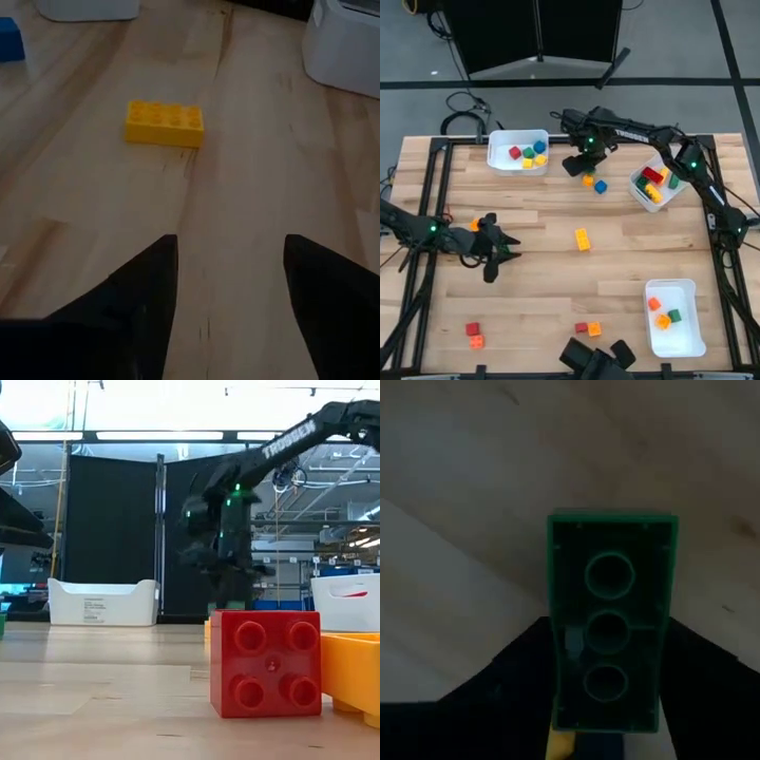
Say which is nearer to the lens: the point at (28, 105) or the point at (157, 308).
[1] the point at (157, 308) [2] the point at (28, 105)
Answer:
1
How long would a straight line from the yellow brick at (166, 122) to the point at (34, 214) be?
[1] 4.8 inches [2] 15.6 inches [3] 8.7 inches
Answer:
1
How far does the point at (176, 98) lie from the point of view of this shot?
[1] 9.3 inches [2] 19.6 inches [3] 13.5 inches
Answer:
3
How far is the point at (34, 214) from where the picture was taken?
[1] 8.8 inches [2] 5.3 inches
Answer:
1
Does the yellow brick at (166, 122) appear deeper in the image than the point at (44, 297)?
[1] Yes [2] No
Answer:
1
